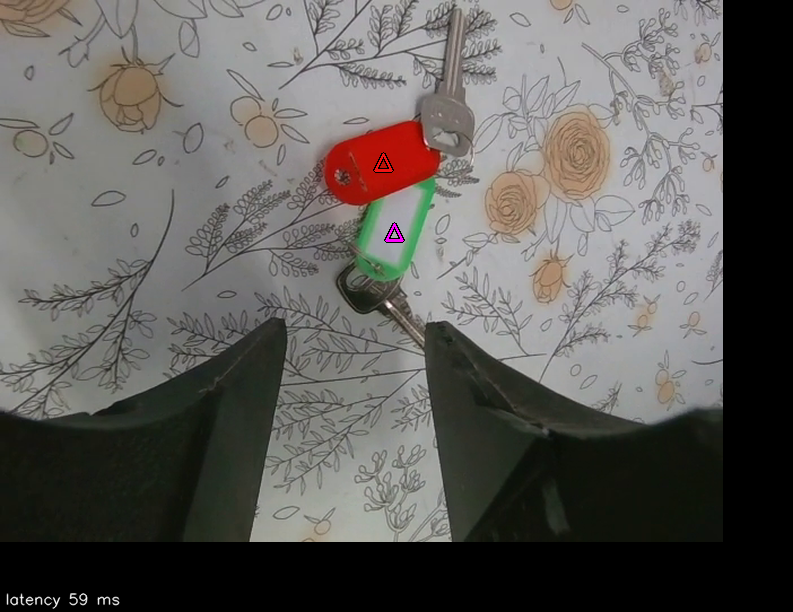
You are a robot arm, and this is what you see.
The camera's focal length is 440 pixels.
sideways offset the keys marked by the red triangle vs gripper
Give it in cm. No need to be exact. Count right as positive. 1
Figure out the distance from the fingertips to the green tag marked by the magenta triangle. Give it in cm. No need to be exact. 4
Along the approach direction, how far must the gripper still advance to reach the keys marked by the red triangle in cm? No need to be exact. 5
